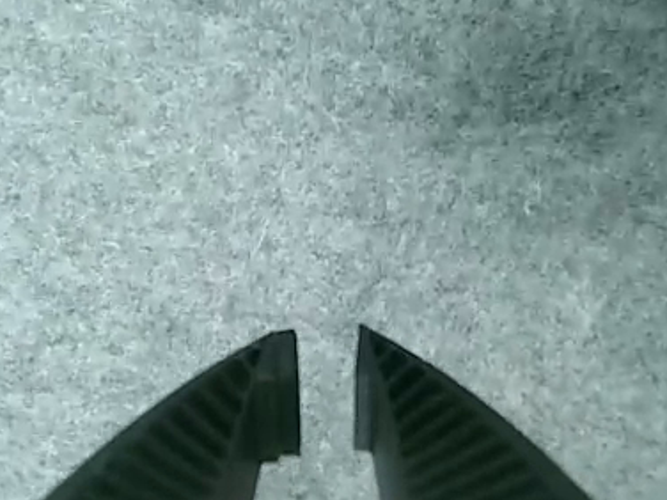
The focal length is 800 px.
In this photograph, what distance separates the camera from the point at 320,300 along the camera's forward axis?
8.10 inches

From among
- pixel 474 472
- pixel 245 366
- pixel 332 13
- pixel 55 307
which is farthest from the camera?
pixel 55 307

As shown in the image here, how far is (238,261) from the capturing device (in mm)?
204

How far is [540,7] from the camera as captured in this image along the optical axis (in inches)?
7.10

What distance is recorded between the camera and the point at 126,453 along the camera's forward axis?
10.3 cm

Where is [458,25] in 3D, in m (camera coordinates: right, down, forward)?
(0.029, -0.052, 0.182)

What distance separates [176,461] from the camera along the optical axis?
0.101 m

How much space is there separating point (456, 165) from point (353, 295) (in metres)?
0.042

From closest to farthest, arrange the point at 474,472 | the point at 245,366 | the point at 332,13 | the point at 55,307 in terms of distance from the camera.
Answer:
the point at 474,472, the point at 245,366, the point at 332,13, the point at 55,307

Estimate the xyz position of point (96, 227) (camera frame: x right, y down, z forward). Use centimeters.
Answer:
(-6.0, -0.6, 20.3)

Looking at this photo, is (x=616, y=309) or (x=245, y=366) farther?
(x=616, y=309)

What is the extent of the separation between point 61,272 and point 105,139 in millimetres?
38

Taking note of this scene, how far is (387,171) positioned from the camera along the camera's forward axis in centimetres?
19.4

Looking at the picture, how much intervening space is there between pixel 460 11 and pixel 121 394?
0.132m

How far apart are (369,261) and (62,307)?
8.1 centimetres

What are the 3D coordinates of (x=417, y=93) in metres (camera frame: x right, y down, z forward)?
(0.020, -0.037, 0.187)

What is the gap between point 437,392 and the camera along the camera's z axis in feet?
0.385

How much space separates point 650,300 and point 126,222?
0.433 ft

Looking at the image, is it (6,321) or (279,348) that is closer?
(279,348)

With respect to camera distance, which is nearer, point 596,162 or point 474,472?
point 474,472

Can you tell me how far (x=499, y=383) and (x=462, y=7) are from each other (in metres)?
0.095

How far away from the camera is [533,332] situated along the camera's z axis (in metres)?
0.204

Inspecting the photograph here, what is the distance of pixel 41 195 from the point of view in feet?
0.660
